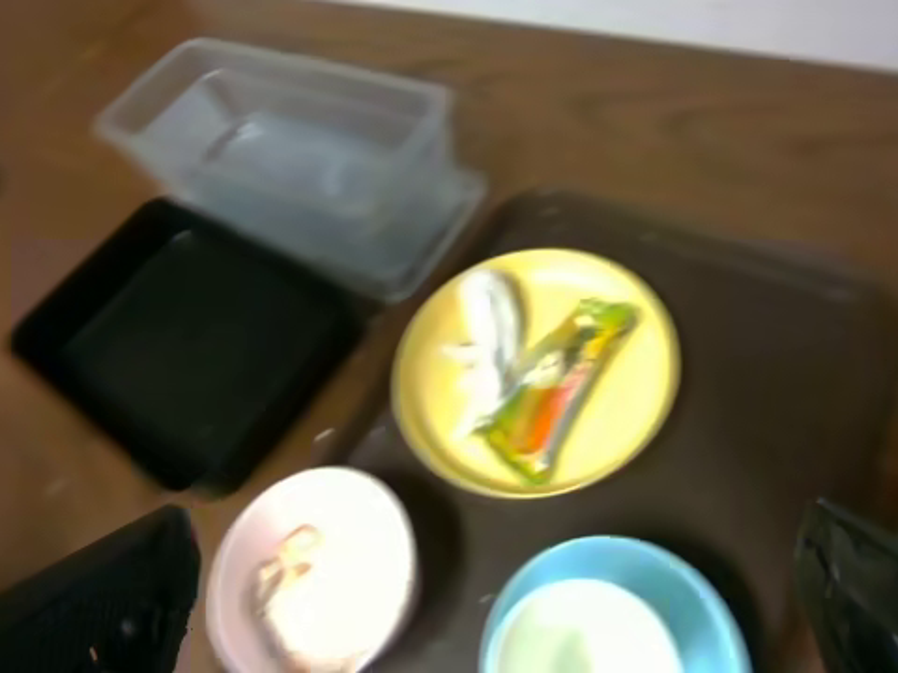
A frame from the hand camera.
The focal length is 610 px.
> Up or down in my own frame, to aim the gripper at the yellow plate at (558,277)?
down
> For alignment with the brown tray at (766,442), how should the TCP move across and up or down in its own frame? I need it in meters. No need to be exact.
right: 0.17 m; down: 0.14 m
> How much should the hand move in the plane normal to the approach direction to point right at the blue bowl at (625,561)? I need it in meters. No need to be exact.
right: 0.07 m; down: 0.17 m
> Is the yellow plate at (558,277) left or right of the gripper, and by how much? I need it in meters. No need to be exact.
right: 0.05 m
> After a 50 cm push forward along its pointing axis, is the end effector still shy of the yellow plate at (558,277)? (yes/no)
no
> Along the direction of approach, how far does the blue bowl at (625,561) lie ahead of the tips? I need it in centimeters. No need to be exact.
16 cm
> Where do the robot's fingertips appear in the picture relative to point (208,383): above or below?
below
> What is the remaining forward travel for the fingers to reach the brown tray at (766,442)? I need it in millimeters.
231 mm
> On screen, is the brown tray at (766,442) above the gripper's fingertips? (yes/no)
yes
